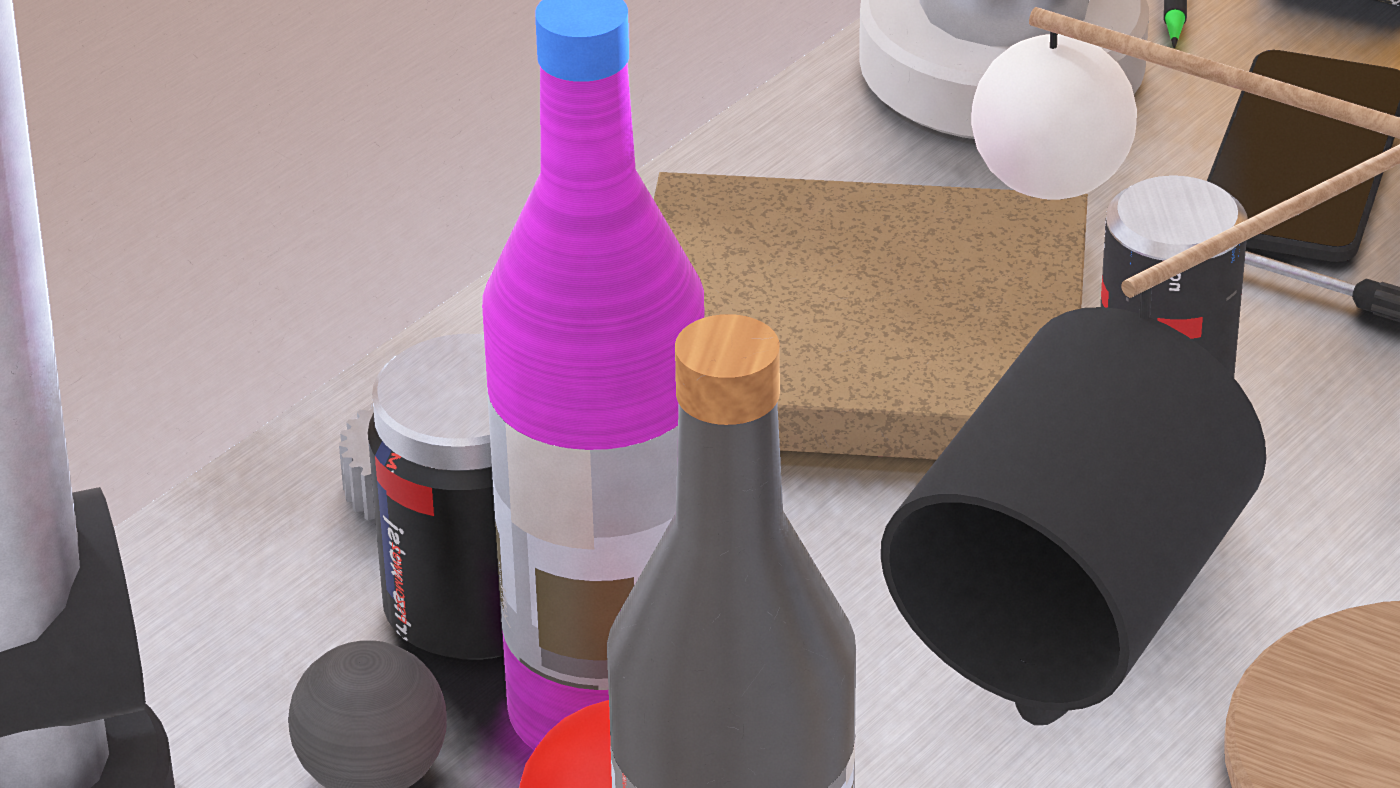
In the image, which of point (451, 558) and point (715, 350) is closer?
point (715, 350)

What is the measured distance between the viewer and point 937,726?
140.2cm

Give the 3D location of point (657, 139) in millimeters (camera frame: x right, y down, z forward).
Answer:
(-31, -188, 2813)

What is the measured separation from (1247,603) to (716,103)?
1441 millimetres

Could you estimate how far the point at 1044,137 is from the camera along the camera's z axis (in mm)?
1284

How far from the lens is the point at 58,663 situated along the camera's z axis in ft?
4.182

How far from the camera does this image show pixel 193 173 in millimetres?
2787

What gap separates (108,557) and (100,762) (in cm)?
9.4

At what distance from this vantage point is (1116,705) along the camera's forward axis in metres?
1.409

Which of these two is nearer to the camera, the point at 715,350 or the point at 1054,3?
the point at 715,350

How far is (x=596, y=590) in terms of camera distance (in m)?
1.332

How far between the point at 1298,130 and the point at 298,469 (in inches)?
18.92

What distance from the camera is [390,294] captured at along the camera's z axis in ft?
8.747

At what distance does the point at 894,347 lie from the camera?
60.83 inches

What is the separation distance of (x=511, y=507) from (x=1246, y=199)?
1.503 ft

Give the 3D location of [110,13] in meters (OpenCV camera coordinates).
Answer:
(-0.458, -0.296, 2.962)

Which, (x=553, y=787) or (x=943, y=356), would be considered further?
(x=943, y=356)
